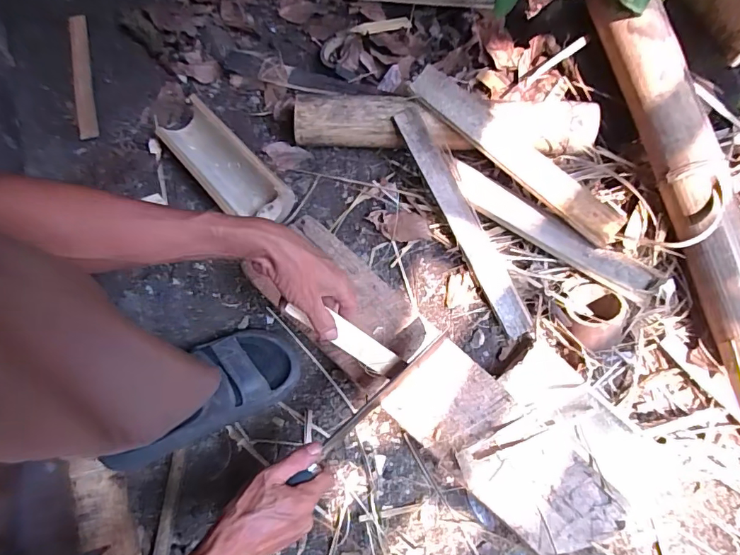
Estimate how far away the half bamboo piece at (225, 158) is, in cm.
68.6
